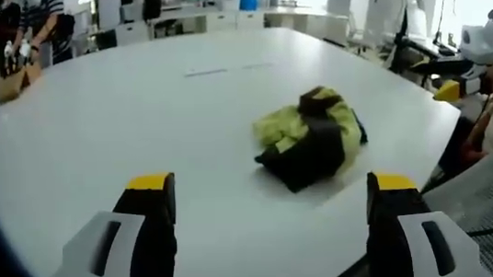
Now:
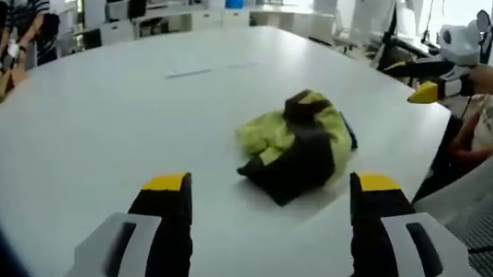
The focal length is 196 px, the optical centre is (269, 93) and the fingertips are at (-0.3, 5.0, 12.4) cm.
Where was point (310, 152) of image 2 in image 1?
[322, 142]
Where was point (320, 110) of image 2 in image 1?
[332, 105]
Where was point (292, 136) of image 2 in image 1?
[306, 128]
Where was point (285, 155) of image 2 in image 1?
[299, 145]
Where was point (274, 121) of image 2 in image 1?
[289, 114]
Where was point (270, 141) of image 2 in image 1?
[286, 132]
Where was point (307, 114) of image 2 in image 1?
[320, 108]
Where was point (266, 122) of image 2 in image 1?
[282, 116]
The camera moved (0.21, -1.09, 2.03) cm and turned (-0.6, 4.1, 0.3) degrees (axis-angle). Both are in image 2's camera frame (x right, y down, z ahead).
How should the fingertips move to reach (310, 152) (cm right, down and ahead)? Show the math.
Same point in image 1: (322, 142)
Lens distortion: small
Corrected for the turn = (322, 142) rotated by (0.6, -4.1, -0.3) degrees = (307, 139)
Parallax in y = 139 - 152 = -13 px
Pixels from centre = 139 - 93 = 46 px
Depth = (focal length * move down - pixels from centre * move ahead) / parallax = (196 * (-1.09) - 46 * 2.03) / (-13) = (-213.64 - 93.38) / (-13) = -307.02 / (-13) = 23.6 cm
Right of the camera ~ 5.2 cm
Down from the camera ~ 7.5 cm
From the fingertips = (right, down, depth) - fingertips = (5.2, 7.5, 23.6) - (-0.3, 5.0, 12.4) = (5.5, 2.5, 11.2) cm
If I closed now, would that point be between the fingertips? no
